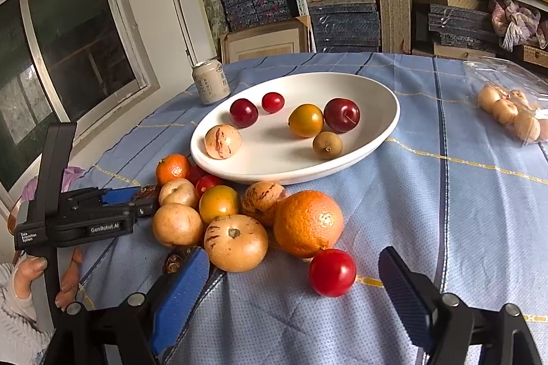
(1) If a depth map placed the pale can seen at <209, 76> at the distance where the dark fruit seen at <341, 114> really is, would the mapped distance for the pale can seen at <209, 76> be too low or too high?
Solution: Too low.
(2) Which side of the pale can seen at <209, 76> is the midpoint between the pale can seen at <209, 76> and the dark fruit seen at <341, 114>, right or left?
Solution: Right.
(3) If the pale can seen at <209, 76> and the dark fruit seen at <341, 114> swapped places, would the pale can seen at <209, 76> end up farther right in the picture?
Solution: Yes.
